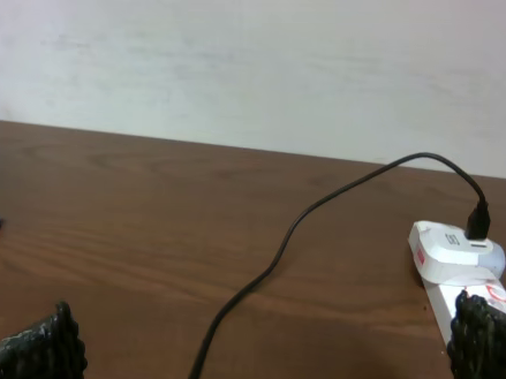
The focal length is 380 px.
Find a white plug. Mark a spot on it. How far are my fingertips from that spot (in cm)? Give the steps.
Where the fingertips would meet: at (257, 342), depth ≈ 9.5 cm
White plug: at (458, 260), depth ≈ 31.0 cm
Forward = object depth - fingertip depth = 31.0 - 9.5 = 21.5 cm
Right of the fingertips ≈ 16.7 cm
Down from the fingertips ≈ 1.1 cm
Distance = √(forward² + right² + down²) = √(21.5² + 16.7² + 1.1²) = 27.2 cm
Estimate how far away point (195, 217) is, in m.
0.439
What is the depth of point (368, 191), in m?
0.514
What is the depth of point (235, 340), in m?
0.293
